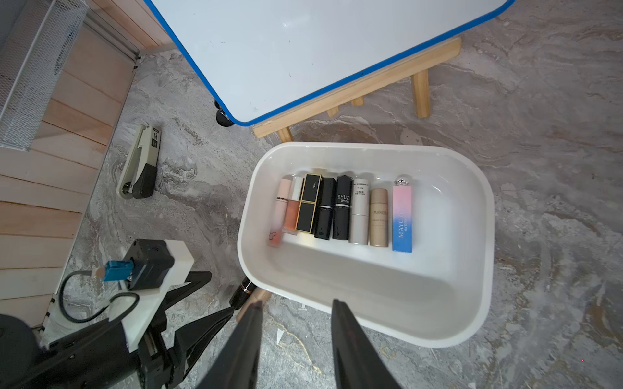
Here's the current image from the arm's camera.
Determine the vector, in inches, from the camera's origin to the stapler, with components along x right, y up, z backward.

(-12.6, 0.6, -17.0)

